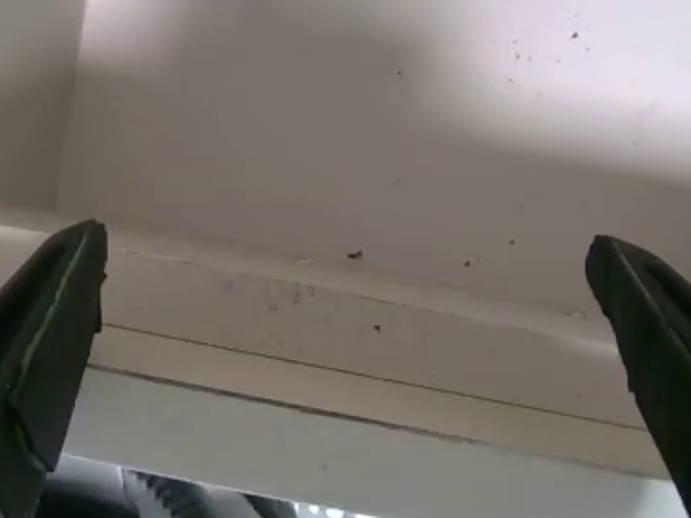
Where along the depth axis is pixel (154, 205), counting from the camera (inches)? 11.0
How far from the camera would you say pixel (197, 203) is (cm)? 28.0
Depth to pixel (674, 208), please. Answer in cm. 28.6
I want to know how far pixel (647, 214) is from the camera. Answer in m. 0.288
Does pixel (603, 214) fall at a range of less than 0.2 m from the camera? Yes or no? no
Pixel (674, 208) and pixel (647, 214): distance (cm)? 1.1
